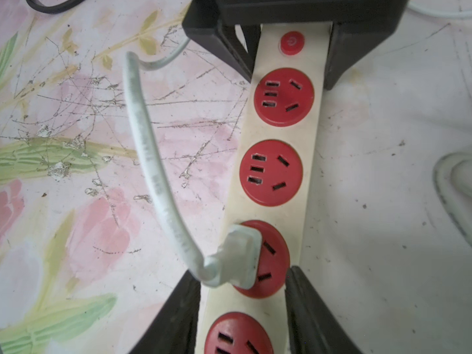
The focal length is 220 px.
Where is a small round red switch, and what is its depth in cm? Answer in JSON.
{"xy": [292, 41], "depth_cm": 14.5}
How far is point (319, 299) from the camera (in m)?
0.073
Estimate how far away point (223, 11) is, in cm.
9.5
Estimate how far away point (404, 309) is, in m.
0.123
